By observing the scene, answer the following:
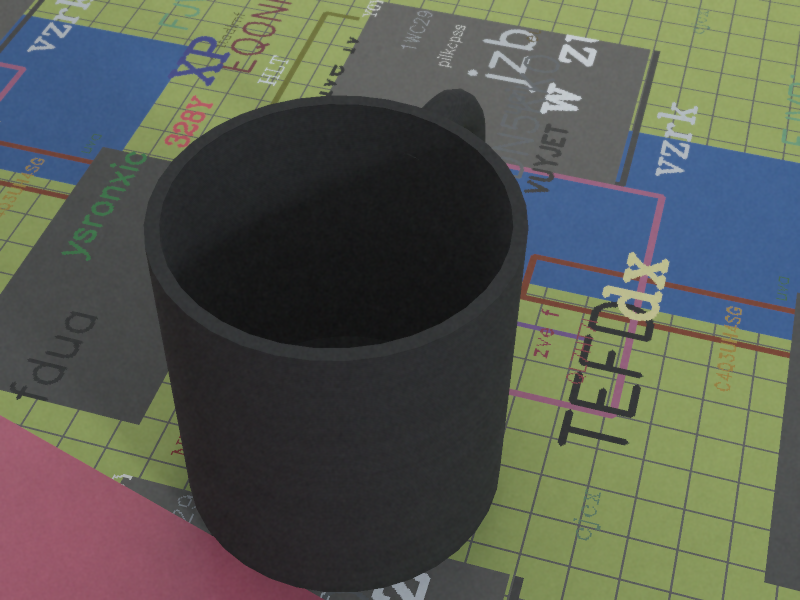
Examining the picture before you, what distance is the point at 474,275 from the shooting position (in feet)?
0.961

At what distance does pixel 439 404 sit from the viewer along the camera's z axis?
0.247m

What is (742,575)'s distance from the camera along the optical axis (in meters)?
0.292

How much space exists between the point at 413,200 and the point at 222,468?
75mm

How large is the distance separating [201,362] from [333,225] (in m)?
0.071

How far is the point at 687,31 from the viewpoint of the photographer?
0.435 metres

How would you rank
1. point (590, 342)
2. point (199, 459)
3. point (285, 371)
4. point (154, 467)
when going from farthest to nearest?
point (590, 342) → point (154, 467) → point (199, 459) → point (285, 371)

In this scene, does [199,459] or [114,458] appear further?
[114,458]

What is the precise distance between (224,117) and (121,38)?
0.183 feet

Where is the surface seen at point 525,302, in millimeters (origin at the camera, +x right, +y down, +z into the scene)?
(34, 1, 349)

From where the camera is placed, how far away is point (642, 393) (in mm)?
328

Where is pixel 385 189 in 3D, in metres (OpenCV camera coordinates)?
(-0.003, -0.025, 0.295)

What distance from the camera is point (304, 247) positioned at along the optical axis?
308 mm

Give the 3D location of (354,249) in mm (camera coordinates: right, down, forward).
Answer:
(-11, -12, 311)

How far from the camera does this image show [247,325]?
1.037 feet

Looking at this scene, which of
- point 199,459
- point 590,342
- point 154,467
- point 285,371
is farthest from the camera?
point 590,342

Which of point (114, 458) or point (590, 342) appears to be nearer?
point (114, 458)

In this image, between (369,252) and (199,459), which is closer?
(199,459)

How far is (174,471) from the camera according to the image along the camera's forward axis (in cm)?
31.0

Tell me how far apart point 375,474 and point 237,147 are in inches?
3.03

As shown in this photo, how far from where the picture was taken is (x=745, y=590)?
11.39 inches

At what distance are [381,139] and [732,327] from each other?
4.66 inches

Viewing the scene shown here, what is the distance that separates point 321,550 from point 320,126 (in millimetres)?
92
